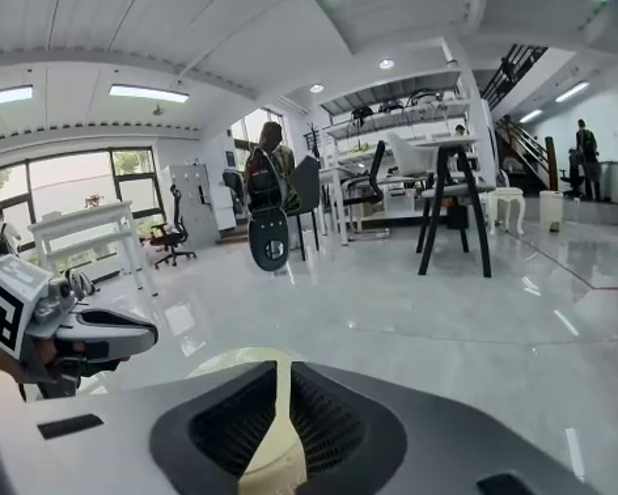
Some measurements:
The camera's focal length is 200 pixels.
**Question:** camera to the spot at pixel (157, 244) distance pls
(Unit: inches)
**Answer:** 97.4 in

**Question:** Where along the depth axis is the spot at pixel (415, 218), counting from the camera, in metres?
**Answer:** 2.710 m

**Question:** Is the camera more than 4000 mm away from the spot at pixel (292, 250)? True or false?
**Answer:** False

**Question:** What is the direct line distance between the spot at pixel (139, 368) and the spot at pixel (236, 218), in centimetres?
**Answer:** 475.3 cm

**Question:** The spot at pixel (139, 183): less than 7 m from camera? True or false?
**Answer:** True

